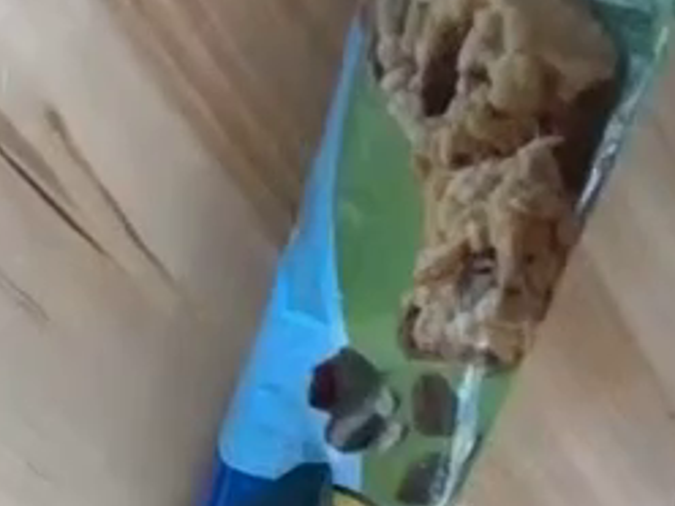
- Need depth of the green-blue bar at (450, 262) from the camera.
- About 9.5 cm
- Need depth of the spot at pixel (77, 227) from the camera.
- About 11.0 cm
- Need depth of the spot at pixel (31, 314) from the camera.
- About 11.4 cm
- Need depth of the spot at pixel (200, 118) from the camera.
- About 10.6 cm
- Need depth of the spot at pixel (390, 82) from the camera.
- About 9.2 cm
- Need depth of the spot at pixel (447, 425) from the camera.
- About 10.2 cm
